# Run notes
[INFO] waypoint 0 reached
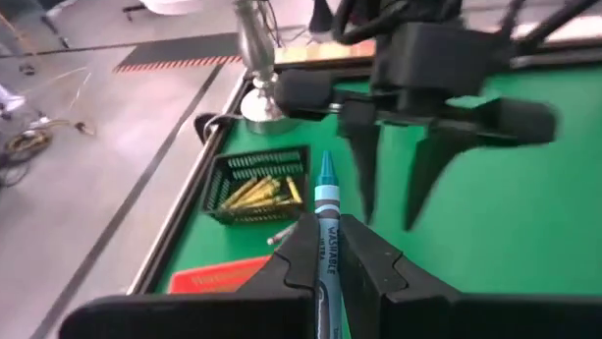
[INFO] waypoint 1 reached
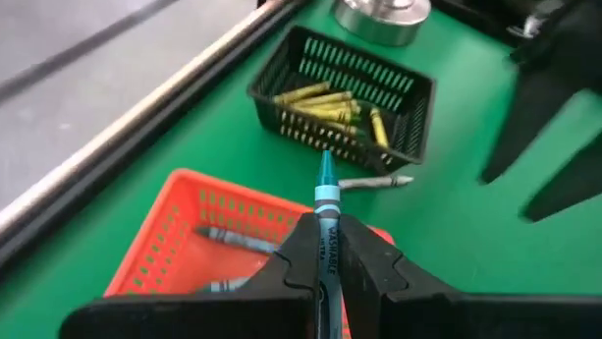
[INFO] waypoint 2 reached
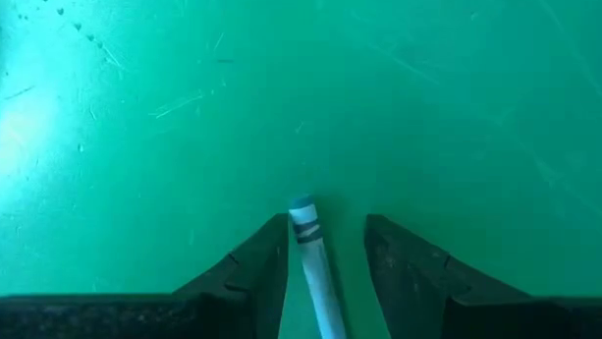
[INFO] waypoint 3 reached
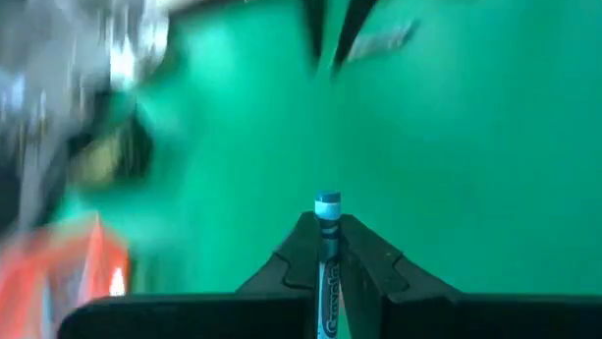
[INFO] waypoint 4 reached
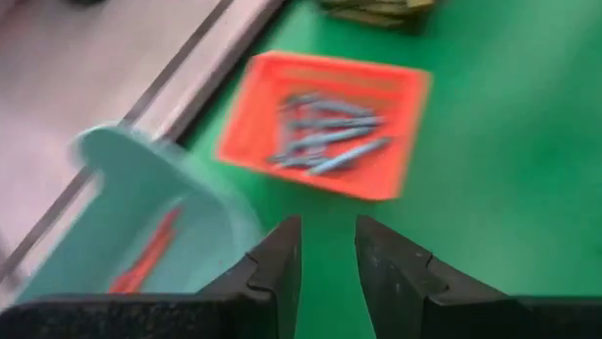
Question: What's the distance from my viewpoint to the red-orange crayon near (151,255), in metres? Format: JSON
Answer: {"value_m": 0.316}

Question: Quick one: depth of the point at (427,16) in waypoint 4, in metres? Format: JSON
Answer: {"value_m": 0.312}

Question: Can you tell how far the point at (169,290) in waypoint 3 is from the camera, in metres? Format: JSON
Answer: {"value_m": 0.329}

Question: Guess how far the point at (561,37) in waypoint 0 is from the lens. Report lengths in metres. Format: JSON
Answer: {"value_m": 0.602}

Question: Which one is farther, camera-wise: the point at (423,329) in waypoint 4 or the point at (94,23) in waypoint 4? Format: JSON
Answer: {"value": "point at (94,23) in waypoint 4"}

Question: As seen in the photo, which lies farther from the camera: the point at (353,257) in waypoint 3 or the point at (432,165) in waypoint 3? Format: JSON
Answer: {"value": "point at (432,165) in waypoint 3"}

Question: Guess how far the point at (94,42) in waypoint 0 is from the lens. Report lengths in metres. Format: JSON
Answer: {"value_m": 3.561}

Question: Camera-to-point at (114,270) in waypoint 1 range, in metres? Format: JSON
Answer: {"value_m": 0.221}

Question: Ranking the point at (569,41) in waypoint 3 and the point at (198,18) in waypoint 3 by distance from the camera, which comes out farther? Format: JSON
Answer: {"value": "point at (198,18) in waypoint 3"}

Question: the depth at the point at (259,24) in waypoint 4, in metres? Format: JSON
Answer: {"value_m": 0.378}

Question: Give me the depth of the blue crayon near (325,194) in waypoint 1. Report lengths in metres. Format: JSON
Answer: {"value_m": 0.108}

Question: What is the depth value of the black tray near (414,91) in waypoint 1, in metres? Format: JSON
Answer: {"value_m": 0.322}

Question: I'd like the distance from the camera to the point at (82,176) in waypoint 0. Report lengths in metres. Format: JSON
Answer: {"value_m": 2.029}

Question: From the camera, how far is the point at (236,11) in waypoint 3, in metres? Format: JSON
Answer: {"value_m": 0.553}

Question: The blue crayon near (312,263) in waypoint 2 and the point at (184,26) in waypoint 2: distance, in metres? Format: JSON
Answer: {"value_m": 0.089}

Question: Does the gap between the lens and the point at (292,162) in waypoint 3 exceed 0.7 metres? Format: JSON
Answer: {"value": false}

